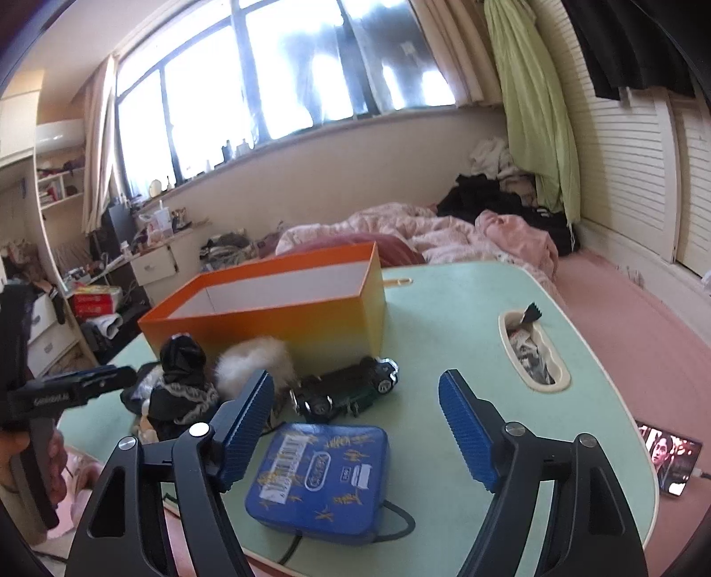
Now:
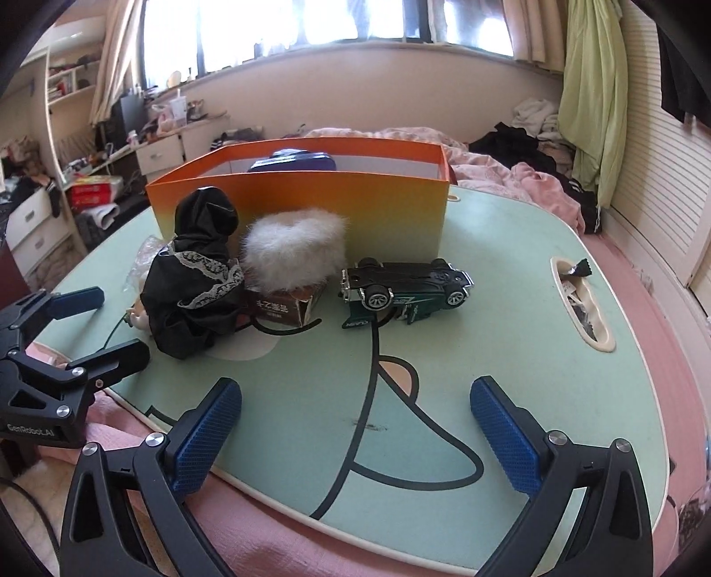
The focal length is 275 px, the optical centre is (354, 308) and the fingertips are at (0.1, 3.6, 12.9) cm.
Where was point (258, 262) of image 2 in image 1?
[225, 387]
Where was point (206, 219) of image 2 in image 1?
[181, 360]
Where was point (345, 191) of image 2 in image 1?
[286, 317]
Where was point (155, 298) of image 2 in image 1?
[157, 418]
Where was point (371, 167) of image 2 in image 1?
[312, 287]
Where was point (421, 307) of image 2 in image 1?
[361, 402]
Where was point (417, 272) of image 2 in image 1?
[351, 374]
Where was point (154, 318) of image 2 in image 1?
[160, 432]
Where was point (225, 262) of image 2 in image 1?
[202, 388]
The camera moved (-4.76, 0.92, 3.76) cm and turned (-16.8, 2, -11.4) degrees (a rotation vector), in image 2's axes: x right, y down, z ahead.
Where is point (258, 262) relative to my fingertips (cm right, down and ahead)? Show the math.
Same point in image 1: (225, 387)
Lens distortion: too large to triangulate
Depth by eye ≈ 13.6 cm
Right of the camera ≈ -5.0 cm
Down from the camera ≈ -2.4 cm
Offset = (right, down, depth) - fingertips = (-5.0, -2.4, 13.6) - (0.1, 3.6, 12.9) = (-5.1, -6.0, 0.7) cm
Between the fingers? no
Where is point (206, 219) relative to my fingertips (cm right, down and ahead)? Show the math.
Same point in image 1: (181, 360)
Lens distortion: too large to triangulate
Depth by eye ≈ 12.7 cm
Right of the camera ≈ -7.9 cm
Down from the camera ≈ -4.8 cm
Offset = (right, down, depth) - fingertips = (-7.9, -4.8, 12.7) - (0.1, 3.6, 12.9) = (-8.0, -8.4, -0.2) cm
Between the fingers? no
